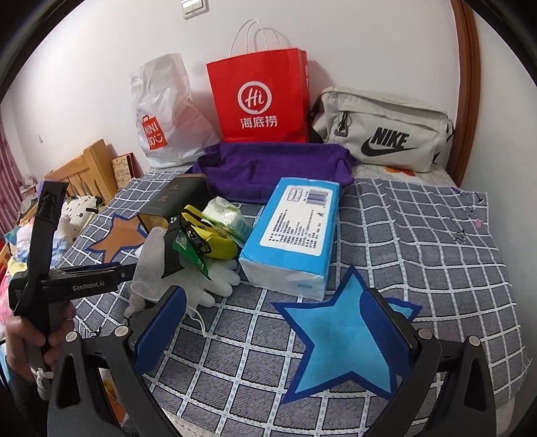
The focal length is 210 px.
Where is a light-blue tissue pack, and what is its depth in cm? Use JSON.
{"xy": [286, 252], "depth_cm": 20.4}
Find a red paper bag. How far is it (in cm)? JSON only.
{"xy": [261, 90], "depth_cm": 40.5}
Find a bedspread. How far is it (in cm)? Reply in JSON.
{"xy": [420, 243], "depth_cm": 24.6}
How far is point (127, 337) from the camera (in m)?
0.058
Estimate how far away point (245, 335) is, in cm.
19.5
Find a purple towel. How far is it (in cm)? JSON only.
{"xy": [243, 172], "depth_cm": 43.3}
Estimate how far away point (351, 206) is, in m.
0.332
